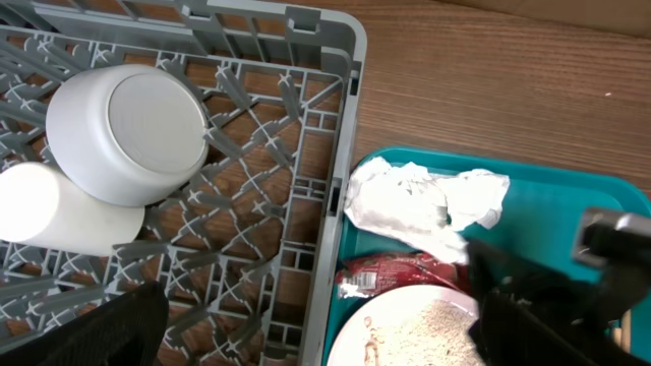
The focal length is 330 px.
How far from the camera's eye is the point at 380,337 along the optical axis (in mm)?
318

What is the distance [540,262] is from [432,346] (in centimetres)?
14.0

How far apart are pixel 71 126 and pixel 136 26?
14.3 cm

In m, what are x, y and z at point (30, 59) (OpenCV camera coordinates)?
(-0.305, -0.128, 0.337)

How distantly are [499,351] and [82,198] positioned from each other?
0.929ft

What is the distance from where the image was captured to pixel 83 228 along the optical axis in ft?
0.828

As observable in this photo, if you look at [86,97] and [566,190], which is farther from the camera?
[566,190]

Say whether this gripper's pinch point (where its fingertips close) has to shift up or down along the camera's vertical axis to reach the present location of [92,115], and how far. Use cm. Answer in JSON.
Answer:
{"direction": "up", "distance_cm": 8.0}

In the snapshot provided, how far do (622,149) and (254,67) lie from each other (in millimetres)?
403

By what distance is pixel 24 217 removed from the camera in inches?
9.06

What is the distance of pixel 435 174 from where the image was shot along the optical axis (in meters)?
0.344

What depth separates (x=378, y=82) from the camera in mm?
368

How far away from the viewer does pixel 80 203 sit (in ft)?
0.809

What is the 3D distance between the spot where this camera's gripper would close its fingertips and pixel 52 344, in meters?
0.061

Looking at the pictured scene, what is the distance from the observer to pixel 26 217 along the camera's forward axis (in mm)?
230

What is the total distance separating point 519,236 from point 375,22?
28.1cm

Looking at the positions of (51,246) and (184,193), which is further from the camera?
(184,193)

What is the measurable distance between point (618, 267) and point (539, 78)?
9.52 inches

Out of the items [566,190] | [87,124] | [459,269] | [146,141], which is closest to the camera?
[87,124]

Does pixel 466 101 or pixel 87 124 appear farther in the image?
pixel 466 101

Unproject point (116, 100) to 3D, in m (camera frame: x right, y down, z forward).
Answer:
(-0.149, -0.059, 0.233)

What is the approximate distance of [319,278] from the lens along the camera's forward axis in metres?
0.238

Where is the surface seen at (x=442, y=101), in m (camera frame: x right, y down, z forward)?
(0.128, -0.091, 0.363)

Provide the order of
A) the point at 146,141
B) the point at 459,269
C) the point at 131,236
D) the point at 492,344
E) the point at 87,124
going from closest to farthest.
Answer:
the point at 492,344 < the point at 87,124 < the point at 146,141 < the point at 131,236 < the point at 459,269

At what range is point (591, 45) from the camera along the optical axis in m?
0.367

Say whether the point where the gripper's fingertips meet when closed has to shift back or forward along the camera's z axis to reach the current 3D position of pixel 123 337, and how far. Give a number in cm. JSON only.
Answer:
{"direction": "back", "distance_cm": 2.0}

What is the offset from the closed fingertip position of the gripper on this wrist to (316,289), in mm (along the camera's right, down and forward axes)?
(-6, 42, 142)
